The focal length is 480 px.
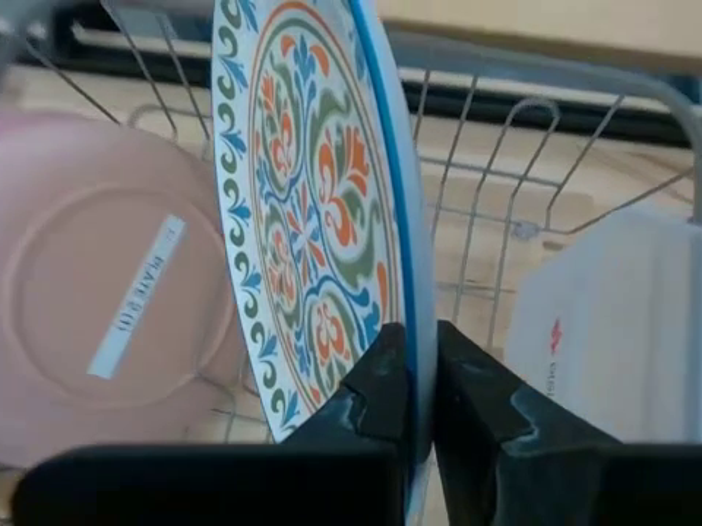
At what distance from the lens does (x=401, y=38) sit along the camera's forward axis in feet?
1.395

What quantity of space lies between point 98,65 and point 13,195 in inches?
10.17

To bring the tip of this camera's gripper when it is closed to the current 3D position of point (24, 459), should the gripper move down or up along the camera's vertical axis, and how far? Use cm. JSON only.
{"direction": "down", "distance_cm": 7.5}

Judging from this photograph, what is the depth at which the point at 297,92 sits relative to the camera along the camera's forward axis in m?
0.155

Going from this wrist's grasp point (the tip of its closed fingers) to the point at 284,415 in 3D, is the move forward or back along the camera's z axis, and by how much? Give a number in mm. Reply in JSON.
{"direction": "forward", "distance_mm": 89}

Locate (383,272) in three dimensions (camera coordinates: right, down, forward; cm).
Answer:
(0.9, 0.2, 12.3)

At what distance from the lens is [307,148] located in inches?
6.11

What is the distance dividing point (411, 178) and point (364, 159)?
0.044 meters

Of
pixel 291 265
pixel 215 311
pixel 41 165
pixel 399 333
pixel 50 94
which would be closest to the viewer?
pixel 399 333

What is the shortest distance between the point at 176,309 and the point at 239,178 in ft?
0.317

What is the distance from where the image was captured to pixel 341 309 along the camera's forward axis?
0.149 metres

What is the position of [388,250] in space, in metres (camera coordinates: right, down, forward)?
(0.010, -0.003, 0.120)

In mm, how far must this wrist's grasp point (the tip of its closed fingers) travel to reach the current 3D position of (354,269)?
38

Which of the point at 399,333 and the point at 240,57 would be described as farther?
the point at 240,57

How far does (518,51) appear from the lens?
0.425m

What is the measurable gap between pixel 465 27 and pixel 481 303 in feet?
0.819

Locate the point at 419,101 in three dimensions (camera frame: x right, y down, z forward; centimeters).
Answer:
(5.7, -13.4, 38.8)

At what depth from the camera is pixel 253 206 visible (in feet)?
0.690

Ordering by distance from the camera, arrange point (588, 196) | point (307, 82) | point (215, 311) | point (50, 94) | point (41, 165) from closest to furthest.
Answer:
point (307, 82)
point (41, 165)
point (215, 311)
point (588, 196)
point (50, 94)

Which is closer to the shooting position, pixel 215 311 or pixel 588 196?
pixel 215 311

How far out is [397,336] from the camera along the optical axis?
93mm

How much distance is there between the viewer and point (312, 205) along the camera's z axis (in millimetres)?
160

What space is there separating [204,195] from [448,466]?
0.236m

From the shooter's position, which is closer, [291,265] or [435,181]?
[291,265]

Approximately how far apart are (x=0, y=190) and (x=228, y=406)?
195 mm

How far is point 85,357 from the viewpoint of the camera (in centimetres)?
24.1

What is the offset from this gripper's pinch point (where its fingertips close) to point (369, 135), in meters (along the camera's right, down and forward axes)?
(-0.011, -0.051, 0.011)
